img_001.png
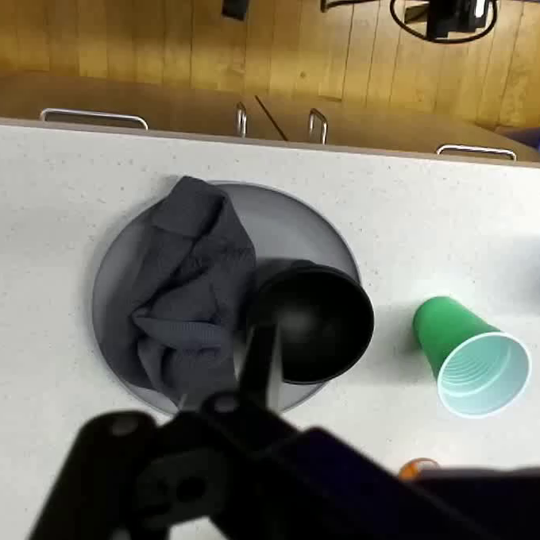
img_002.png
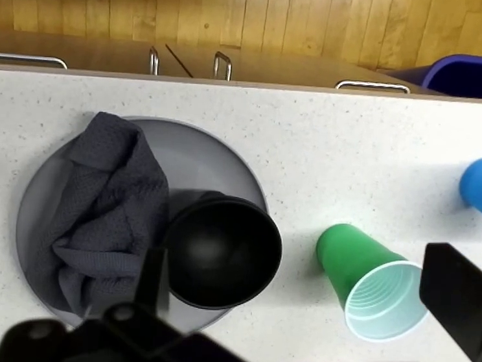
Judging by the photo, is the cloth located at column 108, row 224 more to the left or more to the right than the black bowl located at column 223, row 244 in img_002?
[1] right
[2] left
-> [2] left
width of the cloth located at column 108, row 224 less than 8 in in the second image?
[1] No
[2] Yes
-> [2] Yes
